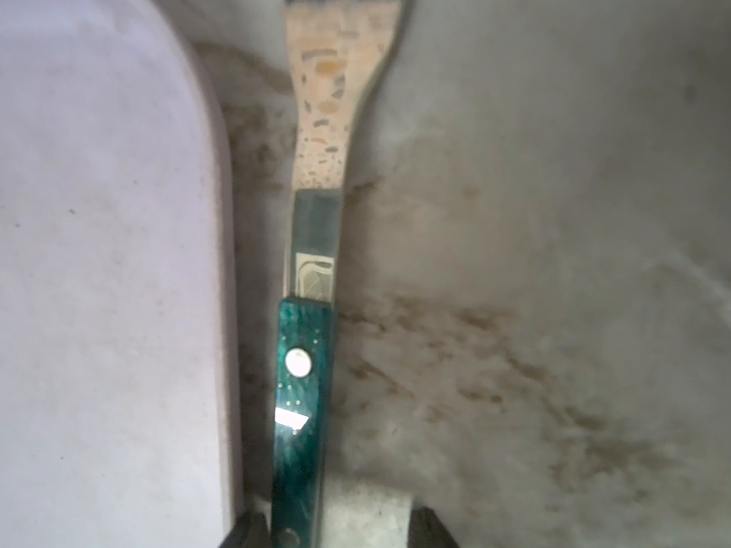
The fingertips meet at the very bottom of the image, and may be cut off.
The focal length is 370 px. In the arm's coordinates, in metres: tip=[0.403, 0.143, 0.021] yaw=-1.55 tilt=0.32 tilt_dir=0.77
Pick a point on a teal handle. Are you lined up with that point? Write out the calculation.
Teal handle: at (301, 426)
Going straight down, the gripper lands at: (346, 515)
Offset right in the picture ≈ -0.010 m
Offset up in the picture ≈ 0.027 m
Picture right, in the arm's axes = (cos(yaw), sin(yaw)) = (cos(-1.55), sin(-1.55)) = (0.021, -1.000)
Picture up, in the arm's axes = (-sin(yaw), cos(yaw)) = (1.000, 0.021)
Move = offset right × picture right + offset up × picture up = -0.010 × (0.021, -1.000) + 0.027 × (1.000, 0.021) = (0.027, 0.011) m
Goal = tip + move = (0.403, 0.143) + (0.027, 0.011) = (0.430, 0.154) m
Distance to move = √(0.027² + 0.011²) = 0.029 m
Lined up (within 0.02 m)? 0.029 ≥ 0.02, so no
